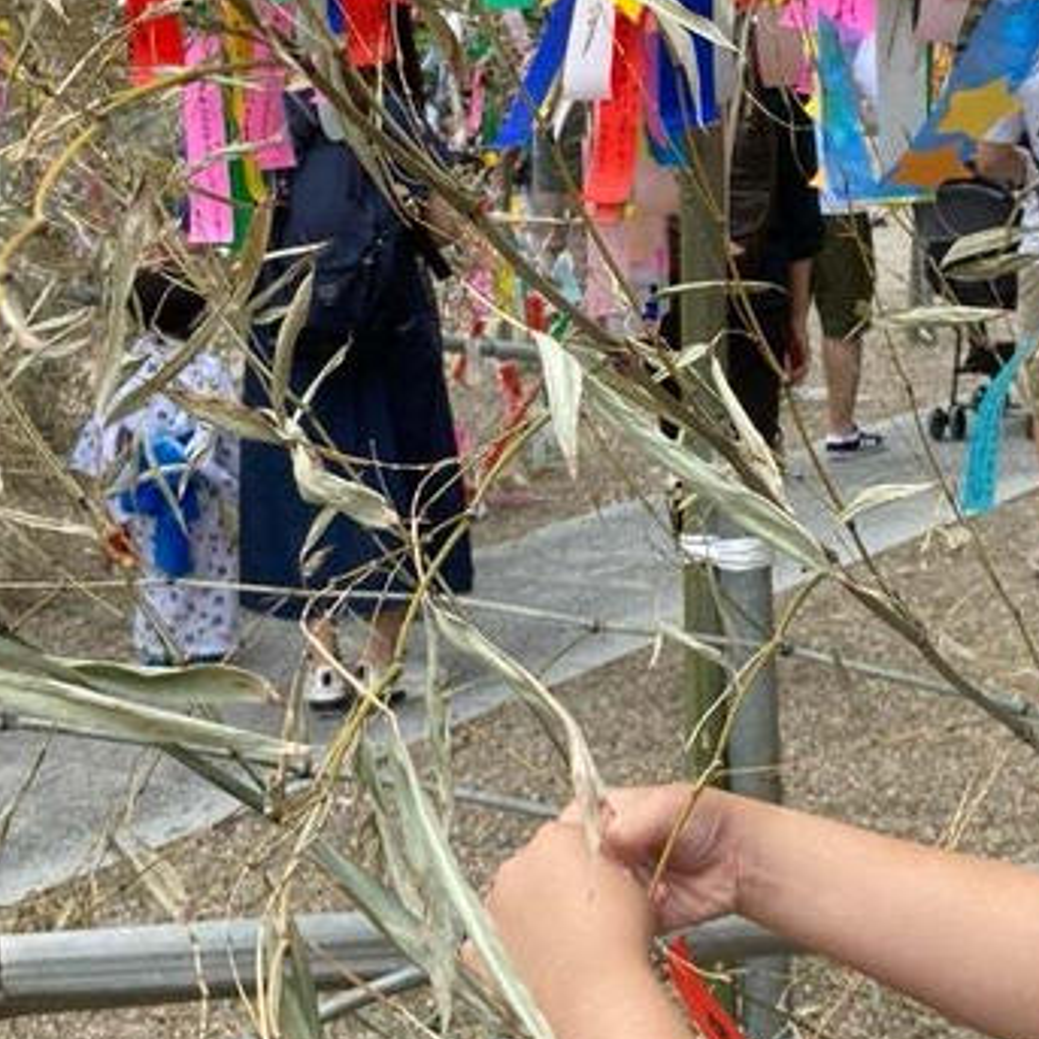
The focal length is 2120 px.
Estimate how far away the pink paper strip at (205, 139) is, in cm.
198.1
